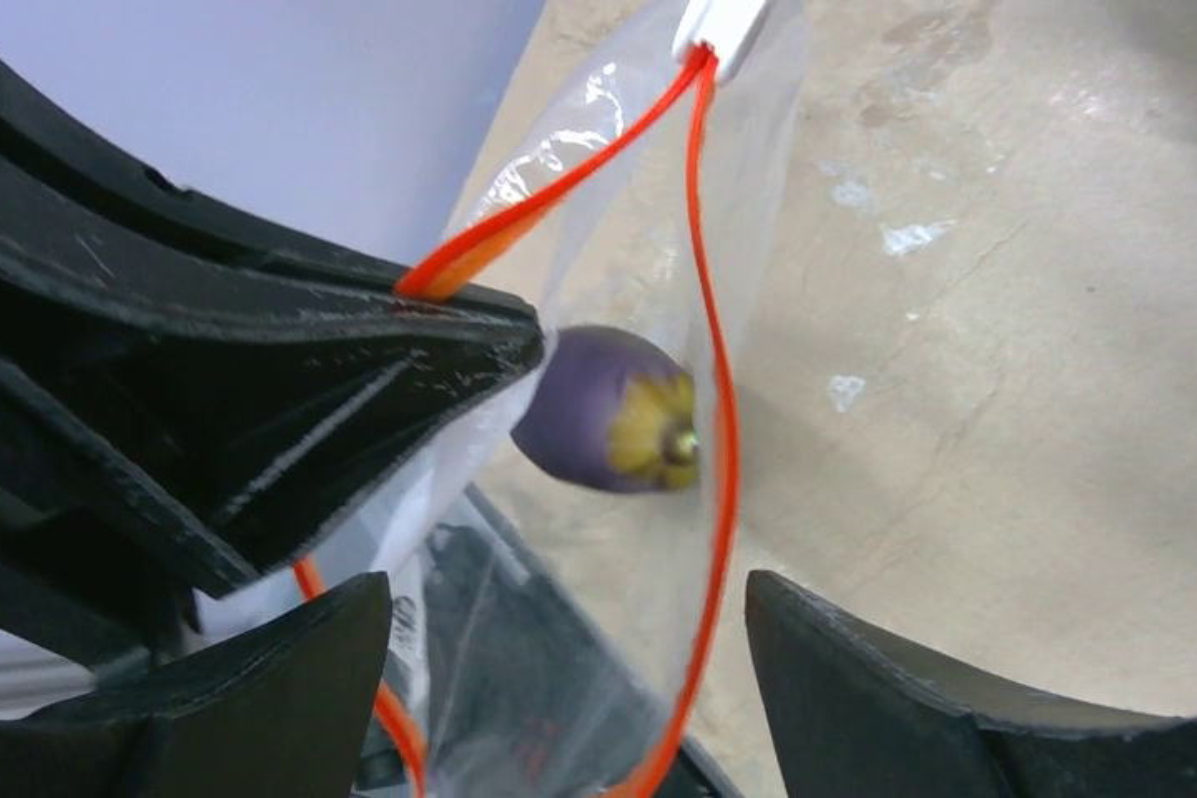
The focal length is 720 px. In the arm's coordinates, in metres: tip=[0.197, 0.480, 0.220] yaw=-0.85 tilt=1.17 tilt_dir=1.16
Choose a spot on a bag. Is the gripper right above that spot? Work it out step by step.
Bag: at (532, 724)
Going straight down, the gripper lands at: (925, 586)
Gap right in the picture ≈ -0.222 m
Gap up in the picture ≈ -0.072 m
Picture right, in the arm's axes = (cos(yaw), sin(yaw)) = (cos(-0.85), sin(-0.85)) = (0.660, -0.751)
Picture up, in the arm's axes = (-sin(yaw), cos(yaw)) = (0.751, 0.660)
Move = gap right × picture right + gap up × picture up = -0.222 × (0.660, -0.751) + (-0.072) × (0.751, 0.660) = (-0.201, 0.119) m
New position = tip + move = (0.197, 0.480) + (-0.201, 0.119) = (-0.004, 0.599) m
Length of the move = √((-0.201)² + 0.119²) = 0.234 m
Lined up (within 0.02 m)? 0.234 ≥ 0.02, so no
